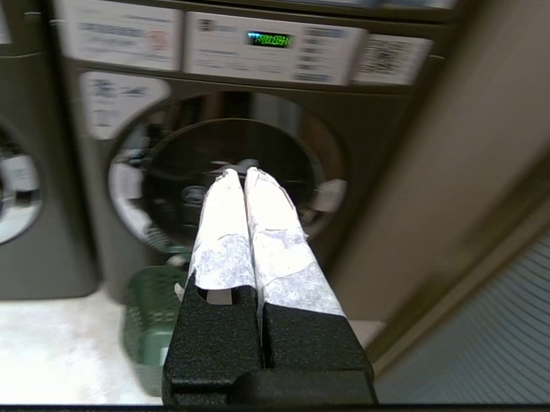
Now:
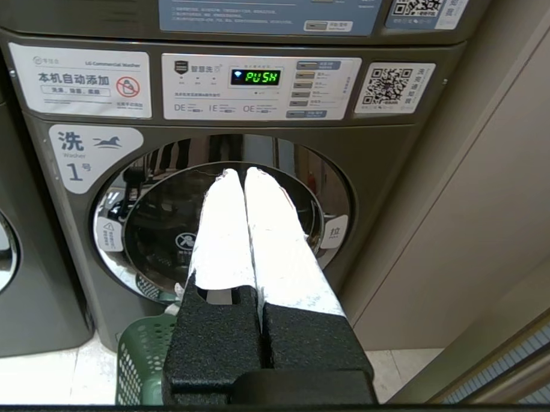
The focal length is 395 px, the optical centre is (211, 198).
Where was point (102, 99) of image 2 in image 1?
[134, 50]
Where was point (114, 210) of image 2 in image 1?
[133, 158]
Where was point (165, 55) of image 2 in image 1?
[191, 13]
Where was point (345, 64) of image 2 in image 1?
[348, 33]
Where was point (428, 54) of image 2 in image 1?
[422, 30]
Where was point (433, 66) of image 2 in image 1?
[427, 42]
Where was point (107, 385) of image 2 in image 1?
[111, 333]
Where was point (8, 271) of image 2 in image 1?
[30, 213]
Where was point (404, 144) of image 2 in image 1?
[398, 114]
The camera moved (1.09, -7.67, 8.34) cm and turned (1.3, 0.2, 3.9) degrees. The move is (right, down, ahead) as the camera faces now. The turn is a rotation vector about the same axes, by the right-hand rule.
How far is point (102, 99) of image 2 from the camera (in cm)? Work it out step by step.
In image 1: (134, 50)
Lens distortion: small
Corrected for the turn = (134, 50) rotated by (-1.3, -0.2, -3.9) degrees = (124, 66)
Disparity in y = 66 - 99 = -33 px
Pixels from centre = 66 - 198 = -132 px
Depth = (focal length × move down - pixels from centre × move ahead) / disparity = (395 × (-7.67) - (-132) × 8.34) / (-33) = (-3029.65 - (-1100.88)) / (-33) = -1928.77 / (-33) = 58.4 cm
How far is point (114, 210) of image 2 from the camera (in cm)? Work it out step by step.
In image 1: (133, 158)
Lens distortion: small
Corrected for the turn = (133, 158) rotated by (-1.3, -0.2, -3.9) degrees = (129, 172)
Disparity in y = 172 - 210 = -38 px
Pixels from centre = 172 - 198 = -26 px
Depth = (focal length × move down - pixels from centre × move ahead) / disparity = (395 × (-7.67) - (-26) × 8.34) / (-38) = (-3029.65 - (-216.84)) / (-38) = -2812.81 / (-38) = 74.0 cm
